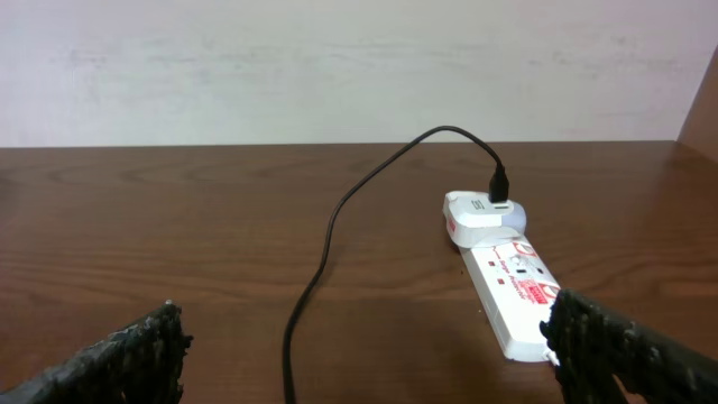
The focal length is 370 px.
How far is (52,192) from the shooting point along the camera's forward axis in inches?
19.06

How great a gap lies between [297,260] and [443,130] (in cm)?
35.1

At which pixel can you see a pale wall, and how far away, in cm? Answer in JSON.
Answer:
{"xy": [336, 67], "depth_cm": 55.6}

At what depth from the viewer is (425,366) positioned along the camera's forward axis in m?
0.264

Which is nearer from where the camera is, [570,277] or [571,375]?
[571,375]

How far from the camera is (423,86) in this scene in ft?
1.882

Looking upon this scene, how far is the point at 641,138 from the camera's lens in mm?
625

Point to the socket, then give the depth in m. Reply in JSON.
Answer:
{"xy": [511, 284], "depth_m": 0.296}

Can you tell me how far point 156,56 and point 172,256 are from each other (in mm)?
339

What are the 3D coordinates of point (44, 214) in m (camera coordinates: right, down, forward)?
(-0.378, 0.018, 0.437)

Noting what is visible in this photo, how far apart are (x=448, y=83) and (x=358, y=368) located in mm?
458

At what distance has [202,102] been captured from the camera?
577mm

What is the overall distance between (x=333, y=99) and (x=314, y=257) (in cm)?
30.5

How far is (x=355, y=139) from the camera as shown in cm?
61.8

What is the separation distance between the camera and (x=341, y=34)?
0.532 m

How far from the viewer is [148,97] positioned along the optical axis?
1.873 feet

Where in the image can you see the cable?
(325, 247)

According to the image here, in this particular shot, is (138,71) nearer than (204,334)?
No

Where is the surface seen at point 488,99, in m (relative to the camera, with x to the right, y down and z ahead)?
(0.215, -0.163, 0.587)

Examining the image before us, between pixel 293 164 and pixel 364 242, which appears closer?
pixel 364 242
